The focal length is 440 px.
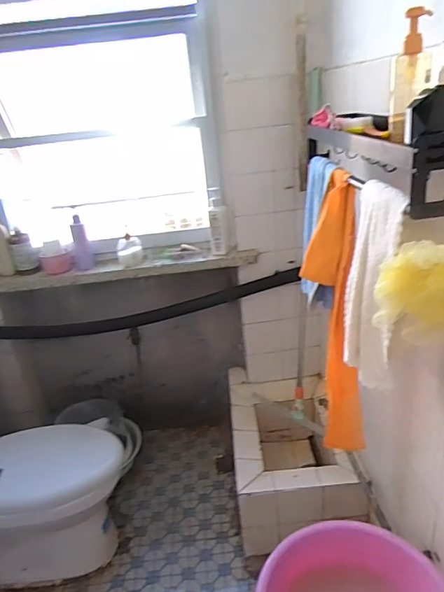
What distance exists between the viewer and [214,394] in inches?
87.94

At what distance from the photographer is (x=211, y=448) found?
7.214 feet

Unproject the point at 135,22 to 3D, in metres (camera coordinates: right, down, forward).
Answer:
(-0.313, -0.989, 1.593)

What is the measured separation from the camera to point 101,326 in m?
2.24

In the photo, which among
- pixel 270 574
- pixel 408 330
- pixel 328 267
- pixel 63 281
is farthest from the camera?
pixel 63 281

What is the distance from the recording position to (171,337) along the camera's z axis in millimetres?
2099

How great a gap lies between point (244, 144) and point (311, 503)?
1.28 m

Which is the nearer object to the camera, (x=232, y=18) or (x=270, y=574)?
(x=270, y=574)

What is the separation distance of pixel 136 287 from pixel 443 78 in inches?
63.93

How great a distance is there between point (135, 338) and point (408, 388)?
1.45 m

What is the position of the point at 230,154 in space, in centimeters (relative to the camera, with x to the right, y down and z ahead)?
(3.1, -53.5, 167.0)

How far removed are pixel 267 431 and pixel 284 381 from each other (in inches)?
9.83

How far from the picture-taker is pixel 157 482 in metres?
2.09

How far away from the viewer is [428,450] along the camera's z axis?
96.7 cm

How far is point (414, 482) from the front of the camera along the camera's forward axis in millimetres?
1065

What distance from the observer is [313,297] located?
1150mm

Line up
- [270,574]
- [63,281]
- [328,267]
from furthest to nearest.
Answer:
[63,281] > [328,267] > [270,574]

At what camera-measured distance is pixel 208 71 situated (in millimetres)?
1607

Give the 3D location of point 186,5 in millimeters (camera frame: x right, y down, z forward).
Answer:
(-123, -1014, 1536)

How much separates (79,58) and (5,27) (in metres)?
0.68

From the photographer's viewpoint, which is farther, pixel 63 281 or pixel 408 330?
pixel 63 281

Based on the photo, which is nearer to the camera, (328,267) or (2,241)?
(328,267)

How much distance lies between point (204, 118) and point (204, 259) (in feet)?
1.77
